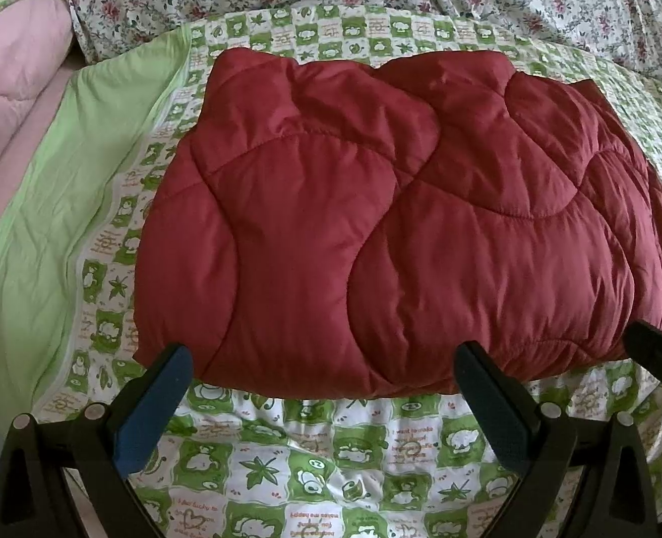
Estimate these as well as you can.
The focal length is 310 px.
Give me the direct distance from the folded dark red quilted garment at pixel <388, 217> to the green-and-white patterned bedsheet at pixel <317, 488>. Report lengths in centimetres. My estimate is 19.0 cm.
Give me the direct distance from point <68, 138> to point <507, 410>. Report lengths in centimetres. My estimate is 71.5 cm.
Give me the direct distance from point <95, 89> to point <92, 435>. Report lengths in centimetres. My estimate is 69.7 cm.
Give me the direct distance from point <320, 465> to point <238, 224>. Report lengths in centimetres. My estimate is 18.1 cm.
